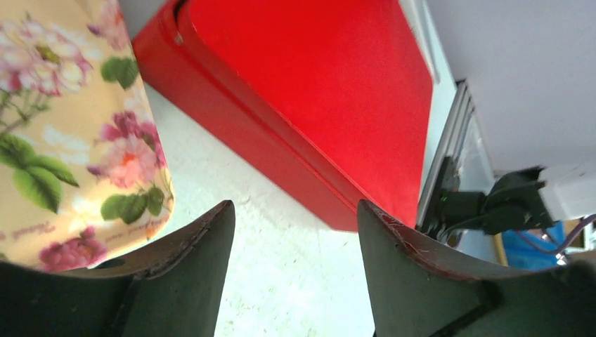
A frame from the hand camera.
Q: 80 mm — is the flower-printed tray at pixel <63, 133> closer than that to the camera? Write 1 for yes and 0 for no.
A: 0
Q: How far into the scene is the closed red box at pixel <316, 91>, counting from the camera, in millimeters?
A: ~195 mm.
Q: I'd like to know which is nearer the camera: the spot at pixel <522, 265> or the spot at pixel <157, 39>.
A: The spot at pixel <157, 39>.
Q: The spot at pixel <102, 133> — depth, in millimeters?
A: ~168 mm.
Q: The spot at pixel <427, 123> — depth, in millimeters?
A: ~321 mm.
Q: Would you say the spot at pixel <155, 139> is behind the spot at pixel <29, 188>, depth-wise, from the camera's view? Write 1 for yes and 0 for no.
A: 1
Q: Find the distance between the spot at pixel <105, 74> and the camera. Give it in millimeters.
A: ~171 mm.
